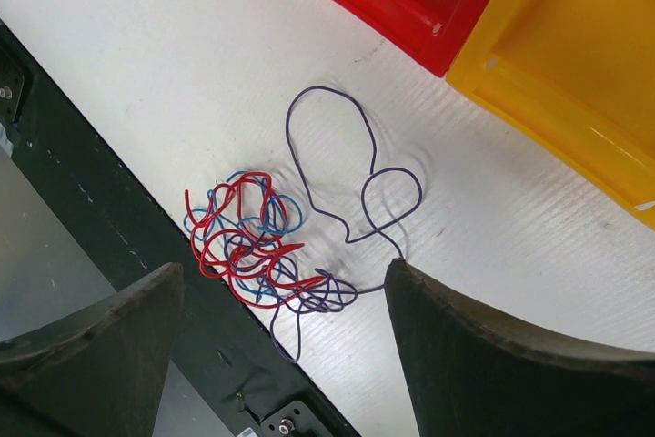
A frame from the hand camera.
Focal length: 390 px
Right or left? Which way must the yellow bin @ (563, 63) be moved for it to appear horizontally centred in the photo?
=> left
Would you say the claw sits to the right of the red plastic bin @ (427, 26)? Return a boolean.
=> false
